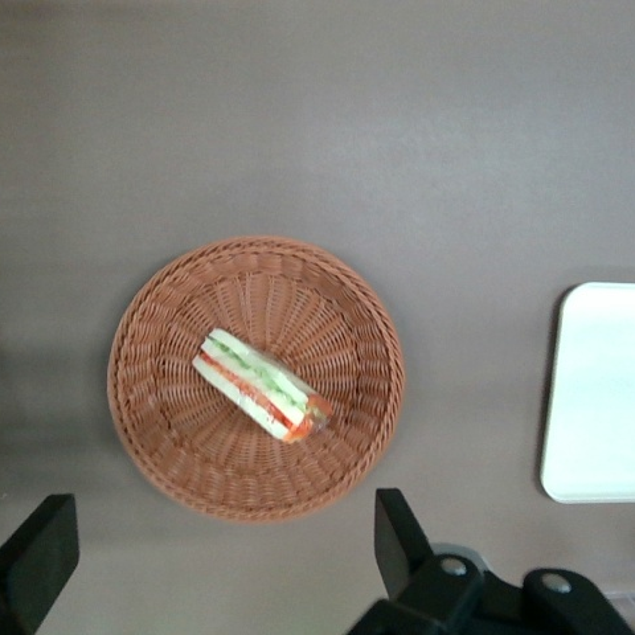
- If the length of the basket at (188, 470) is found by multiplying the length of the sandwich by some factor, would a factor bigger than 1 be wrong?
= no
- Which would take less wrapping paper to cover completely, the basket at (188, 470) or the sandwich?
= the sandwich
- Pulling the basket at (188, 470) to centre it in the picture: is the trailing edge its left or right side?
= left
